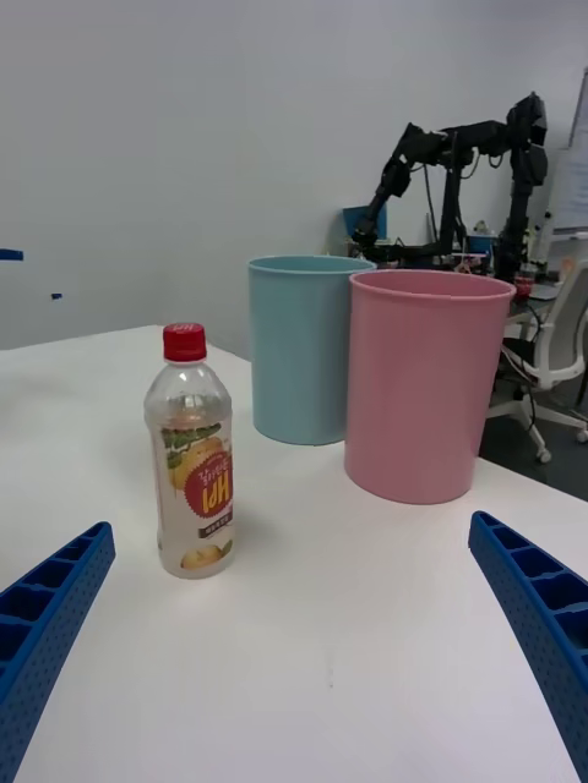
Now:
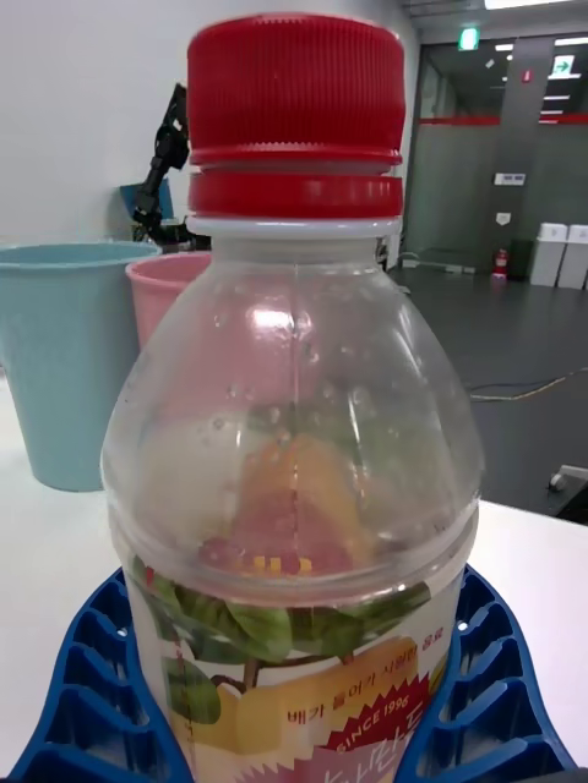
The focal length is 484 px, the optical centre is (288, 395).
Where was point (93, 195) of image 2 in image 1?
[320, 216]
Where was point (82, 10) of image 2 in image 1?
[337, 61]
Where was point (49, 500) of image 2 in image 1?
[263, 444]
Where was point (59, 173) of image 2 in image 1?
[295, 196]
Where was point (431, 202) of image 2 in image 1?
out of view
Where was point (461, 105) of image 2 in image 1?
out of view
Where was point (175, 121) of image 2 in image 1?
[402, 156]
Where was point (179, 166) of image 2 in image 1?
[399, 194]
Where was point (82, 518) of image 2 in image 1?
[284, 460]
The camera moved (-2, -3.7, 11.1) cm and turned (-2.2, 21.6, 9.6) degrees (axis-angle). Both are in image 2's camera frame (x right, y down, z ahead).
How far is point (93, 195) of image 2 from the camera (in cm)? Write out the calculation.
Match in image 1: (320, 216)
Lens distortion: small
Without the rotation = (320, 216) rotated by (2.2, -21.6, -9.6) degrees = (97, 196)
Shift in x = 97 - 93 = 4 px, too small to triangulate
Depth by eye ~ 182.9 cm
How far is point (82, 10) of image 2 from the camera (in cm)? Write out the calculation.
Match in image 1: (337, 61)
Lens distortion: too large to triangulate
Depth by eye ~ 163.8 cm
